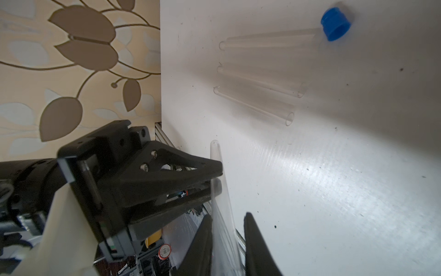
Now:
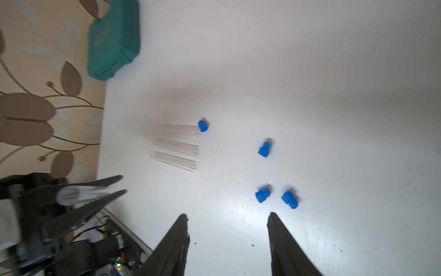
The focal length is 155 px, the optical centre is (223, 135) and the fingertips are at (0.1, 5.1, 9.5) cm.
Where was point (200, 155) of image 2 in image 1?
[309, 93]
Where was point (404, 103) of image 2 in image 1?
out of view
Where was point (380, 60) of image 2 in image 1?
out of view
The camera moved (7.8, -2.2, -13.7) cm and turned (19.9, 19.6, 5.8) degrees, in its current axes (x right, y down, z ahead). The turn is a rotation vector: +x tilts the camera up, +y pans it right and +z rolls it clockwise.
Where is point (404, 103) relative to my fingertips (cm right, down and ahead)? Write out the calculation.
Match in image 1: out of view, so can't triangulate
Estimated depth ≈ 16.6 cm
Right of the camera ≈ 19.5 cm
Down from the camera ≈ -3.2 cm
Offset = (right, down, depth) − fingertips = (19.5, -3.2, 16.6) − (0.1, 5.1, 9.5) = (19.4, -8.3, 7.1) cm
Between the fingers? no
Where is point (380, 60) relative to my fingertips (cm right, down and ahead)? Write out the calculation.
Match in image 1: out of view, so can't triangulate
Estimated depth ≈ 17.8 cm
Right of the camera ≈ 18.1 cm
Down from the camera ≈ -8.1 cm
Offset = (right, down, depth) − fingertips = (18.1, -8.1, 17.8) − (0.1, 5.1, 9.5) = (18.0, -13.2, 8.3) cm
Between the fingers? no
